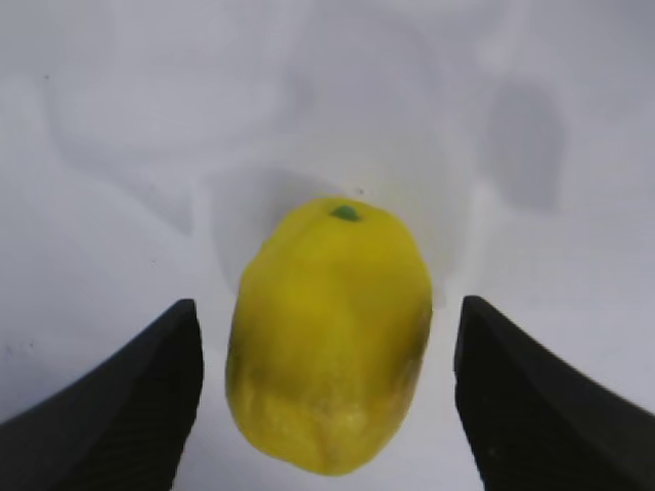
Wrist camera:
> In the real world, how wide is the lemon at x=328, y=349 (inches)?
I'd estimate 1.8 inches.
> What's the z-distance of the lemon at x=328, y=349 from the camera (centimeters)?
Estimated at 10.4 centimeters.
